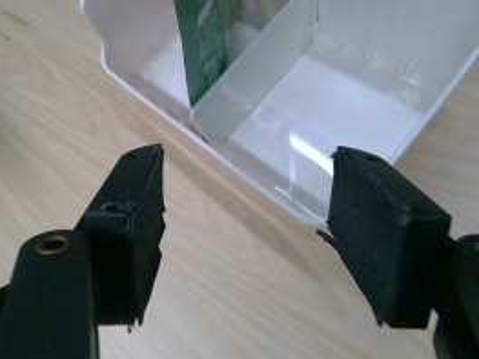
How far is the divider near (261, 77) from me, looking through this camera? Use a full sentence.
The z-distance from the camera to the divider near (261, 77) is 29.6cm.
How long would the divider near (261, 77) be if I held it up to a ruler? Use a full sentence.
At its longest, the divider near (261, 77) measures roughly 13.2cm.
